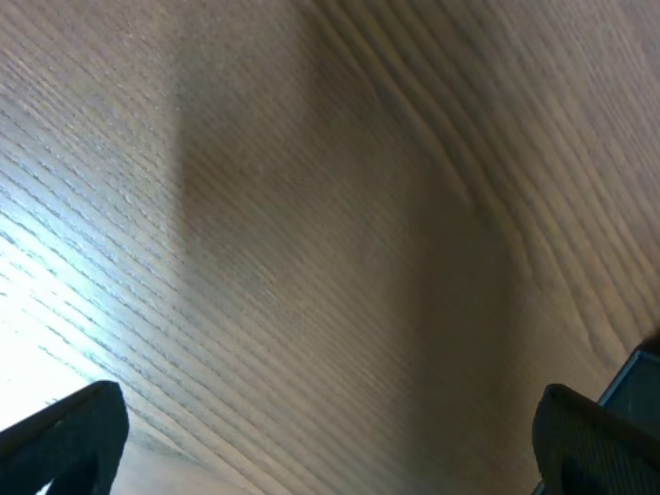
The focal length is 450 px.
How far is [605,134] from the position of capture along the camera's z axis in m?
0.260

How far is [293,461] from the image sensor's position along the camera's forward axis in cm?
22.6

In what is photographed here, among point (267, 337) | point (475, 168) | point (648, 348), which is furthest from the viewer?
point (648, 348)

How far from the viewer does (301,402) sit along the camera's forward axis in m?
0.222

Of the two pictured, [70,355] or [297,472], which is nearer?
[70,355]

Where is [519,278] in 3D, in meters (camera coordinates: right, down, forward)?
(0.108, 0.018, 0.256)

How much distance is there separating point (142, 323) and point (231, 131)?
0.296ft

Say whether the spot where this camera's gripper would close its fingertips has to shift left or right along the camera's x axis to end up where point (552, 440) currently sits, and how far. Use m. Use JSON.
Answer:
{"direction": "right", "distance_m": 0.045}

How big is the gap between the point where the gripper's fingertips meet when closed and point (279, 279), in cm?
11.5

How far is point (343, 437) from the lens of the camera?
234mm

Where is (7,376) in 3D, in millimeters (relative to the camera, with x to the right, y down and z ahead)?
(-128, 51, 175)

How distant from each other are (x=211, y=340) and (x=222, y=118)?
0.318 ft

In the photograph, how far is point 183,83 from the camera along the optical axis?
17.9cm

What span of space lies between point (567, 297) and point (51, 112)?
0.926 ft

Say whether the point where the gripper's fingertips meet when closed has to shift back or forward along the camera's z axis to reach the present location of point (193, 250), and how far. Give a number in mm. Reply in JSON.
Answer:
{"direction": "forward", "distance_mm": 96}

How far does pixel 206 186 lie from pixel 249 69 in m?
0.052

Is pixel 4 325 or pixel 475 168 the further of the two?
pixel 475 168

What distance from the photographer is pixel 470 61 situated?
0.221m

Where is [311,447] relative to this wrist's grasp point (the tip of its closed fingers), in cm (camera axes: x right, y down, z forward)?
(-0.8, 6.9, 13.3)

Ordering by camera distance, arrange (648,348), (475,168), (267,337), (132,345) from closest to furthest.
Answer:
(132,345), (267,337), (475,168), (648,348)

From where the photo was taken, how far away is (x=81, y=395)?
0.082 metres

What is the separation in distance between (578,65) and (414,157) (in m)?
0.113

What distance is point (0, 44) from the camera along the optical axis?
0.156m

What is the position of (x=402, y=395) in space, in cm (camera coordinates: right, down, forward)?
(3.9, 8.0, 24.2)

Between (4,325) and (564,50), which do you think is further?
(564,50)

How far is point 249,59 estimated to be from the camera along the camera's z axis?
0.610 feet

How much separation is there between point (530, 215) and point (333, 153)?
0.122 metres
